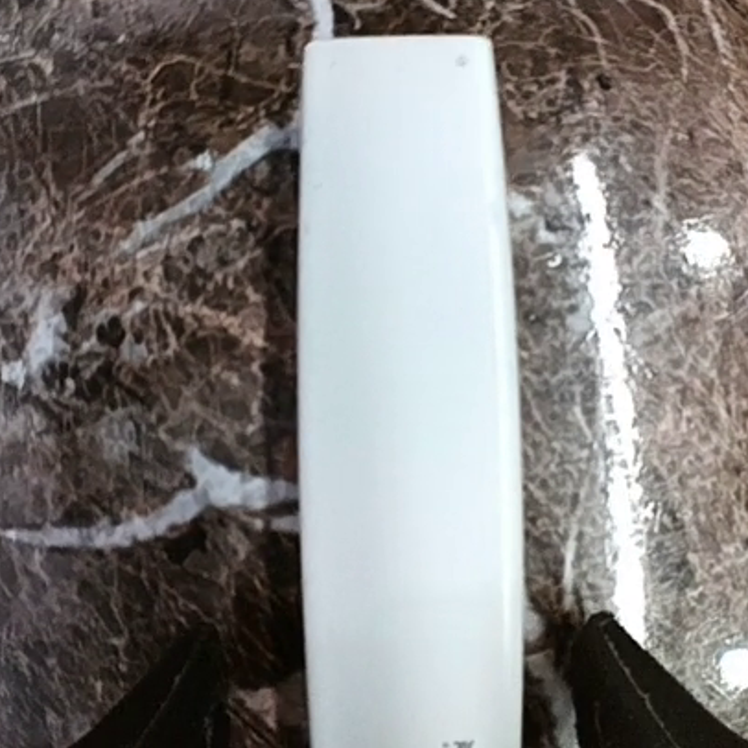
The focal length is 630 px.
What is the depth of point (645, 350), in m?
0.104
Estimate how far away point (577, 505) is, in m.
0.099
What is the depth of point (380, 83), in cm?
8.6
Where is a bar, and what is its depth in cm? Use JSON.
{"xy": [408, 684], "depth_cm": 7.2}
